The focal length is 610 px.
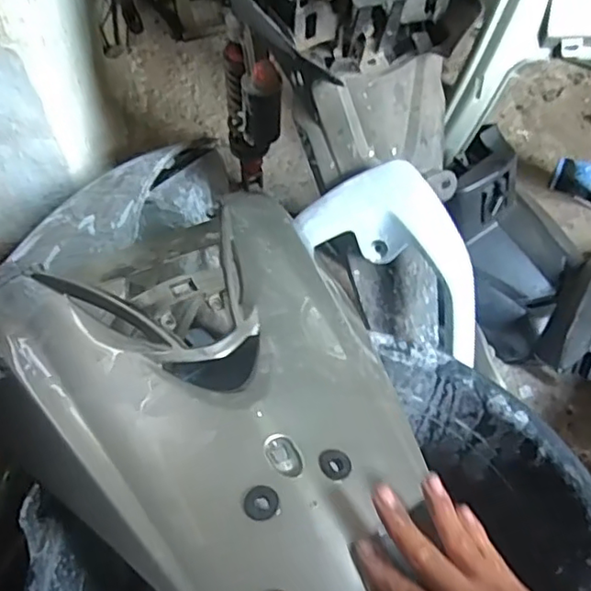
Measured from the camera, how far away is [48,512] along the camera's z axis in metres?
0.462

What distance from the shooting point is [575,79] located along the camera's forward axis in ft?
3.894

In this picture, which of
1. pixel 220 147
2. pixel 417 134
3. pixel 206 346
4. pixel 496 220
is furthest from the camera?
pixel 220 147

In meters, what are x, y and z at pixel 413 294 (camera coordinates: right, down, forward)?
(0.150, 0.000, 0.794)

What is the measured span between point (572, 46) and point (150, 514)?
73.6 centimetres

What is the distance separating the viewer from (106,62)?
1.142m

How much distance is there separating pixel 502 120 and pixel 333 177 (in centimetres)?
57.0

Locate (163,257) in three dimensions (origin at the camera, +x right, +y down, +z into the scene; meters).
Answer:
(-0.120, -0.034, 0.549)

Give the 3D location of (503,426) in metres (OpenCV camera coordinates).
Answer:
(0.186, 0.119, 0.553)

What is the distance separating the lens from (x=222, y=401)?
444mm

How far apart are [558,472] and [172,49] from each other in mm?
1083

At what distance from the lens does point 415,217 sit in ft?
2.241

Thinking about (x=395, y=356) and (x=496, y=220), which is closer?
(x=395, y=356)

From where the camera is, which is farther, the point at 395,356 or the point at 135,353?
the point at 395,356

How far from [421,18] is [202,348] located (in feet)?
1.469

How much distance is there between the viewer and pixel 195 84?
1.194 metres

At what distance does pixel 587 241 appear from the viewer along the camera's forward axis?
0.990m

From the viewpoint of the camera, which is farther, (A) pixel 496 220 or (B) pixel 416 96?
(A) pixel 496 220

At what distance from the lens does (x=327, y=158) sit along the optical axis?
2.299 ft

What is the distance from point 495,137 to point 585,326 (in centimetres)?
29.1

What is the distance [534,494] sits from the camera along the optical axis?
54.3 centimetres

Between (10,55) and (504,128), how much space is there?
2.679ft

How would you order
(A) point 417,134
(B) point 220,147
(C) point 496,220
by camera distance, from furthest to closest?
1. (B) point 220,147
2. (C) point 496,220
3. (A) point 417,134
